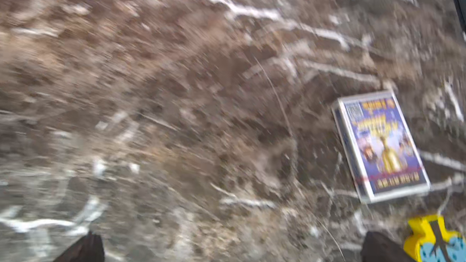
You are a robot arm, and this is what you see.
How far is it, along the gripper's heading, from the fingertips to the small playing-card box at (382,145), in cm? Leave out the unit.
13.5
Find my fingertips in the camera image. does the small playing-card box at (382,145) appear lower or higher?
higher
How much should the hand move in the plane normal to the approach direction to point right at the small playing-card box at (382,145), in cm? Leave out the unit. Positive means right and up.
(14.1, -5.5)
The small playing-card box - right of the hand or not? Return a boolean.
true
